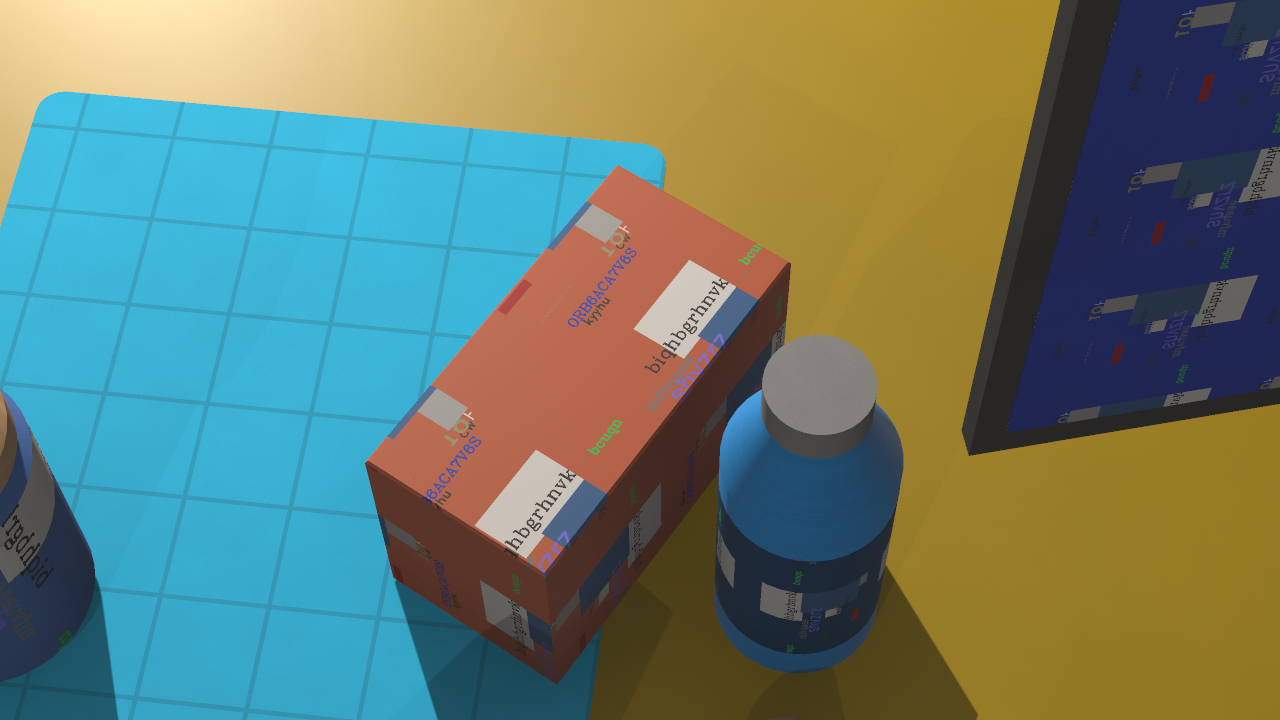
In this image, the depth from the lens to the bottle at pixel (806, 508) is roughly 62 cm.
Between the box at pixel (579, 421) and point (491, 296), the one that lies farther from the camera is point (491, 296).
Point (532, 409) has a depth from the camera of 66 cm.
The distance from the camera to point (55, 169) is 80 cm.
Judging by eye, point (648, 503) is 68 cm from the camera.
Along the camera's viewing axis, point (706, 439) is 70 cm out.
